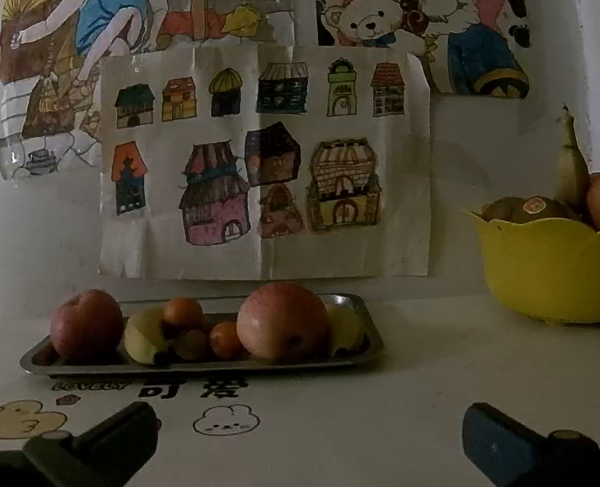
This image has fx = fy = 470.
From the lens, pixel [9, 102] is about 19.7 in away.
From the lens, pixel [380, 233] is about 20.9 in away.
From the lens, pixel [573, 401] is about 10.1 in away.
